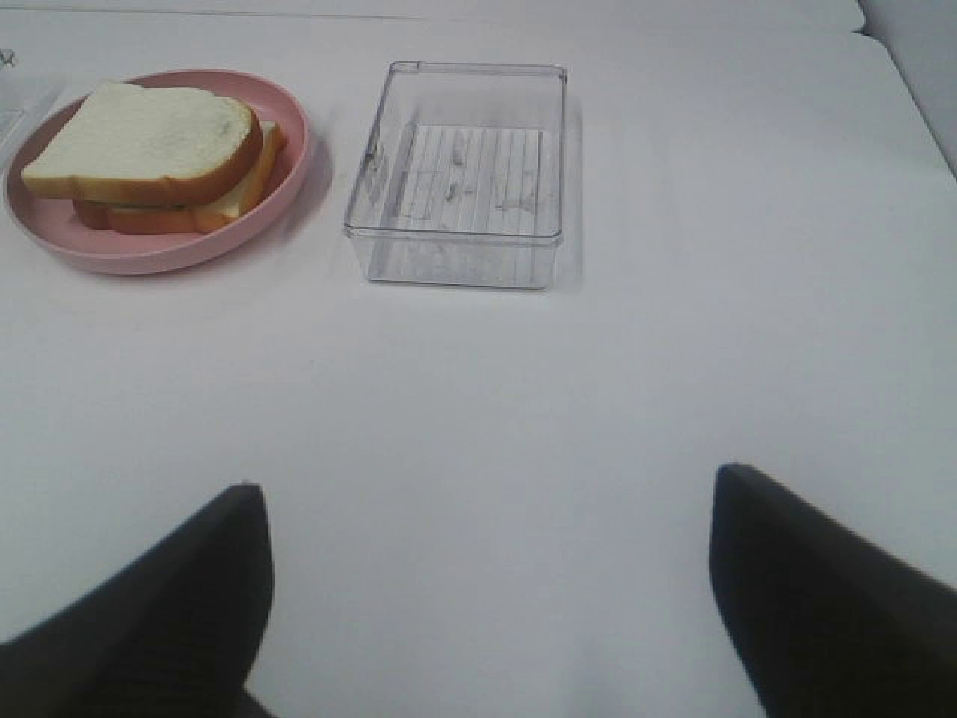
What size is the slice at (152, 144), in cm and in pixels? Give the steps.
Physical span ≈ 13.1 cm
Edges: (52, 138), (258, 152)
Apparent span = sqrt((258 - 52)^2 + (152 - 138)^2) = 206 px
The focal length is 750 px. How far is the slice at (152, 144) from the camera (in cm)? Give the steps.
Depth = focal length * physical span / apparent span = 750 * 13.1 / 206 = 47.7 cm
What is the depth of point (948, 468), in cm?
38.8
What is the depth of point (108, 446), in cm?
40.5
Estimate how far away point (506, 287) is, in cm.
47.4
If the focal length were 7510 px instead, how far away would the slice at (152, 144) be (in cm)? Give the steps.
Depth = focal length * physical span / apparent span = 7510 * 13.1 / 206 = 477.6 cm
